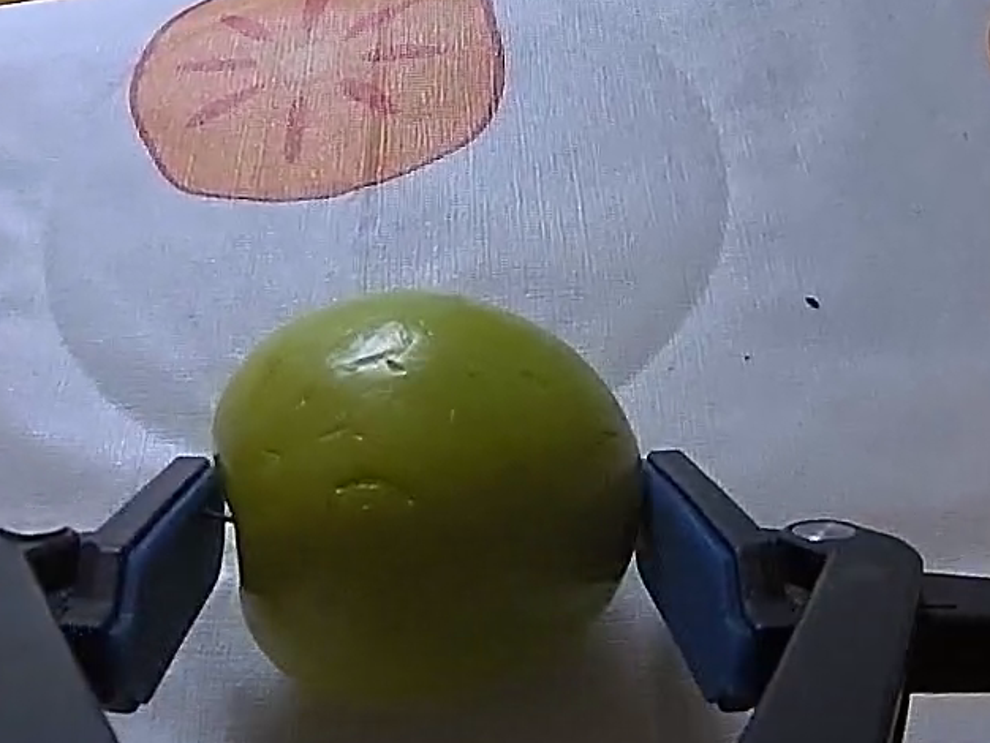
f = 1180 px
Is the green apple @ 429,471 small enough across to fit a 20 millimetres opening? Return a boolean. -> False
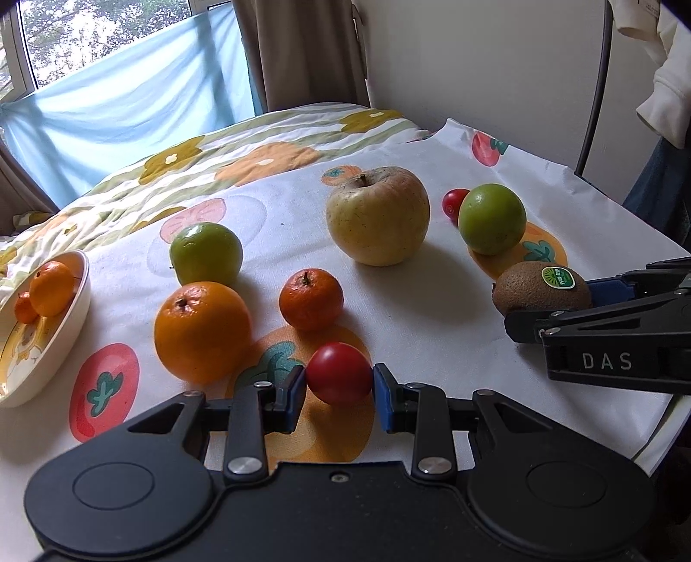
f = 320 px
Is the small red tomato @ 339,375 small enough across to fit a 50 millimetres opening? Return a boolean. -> True
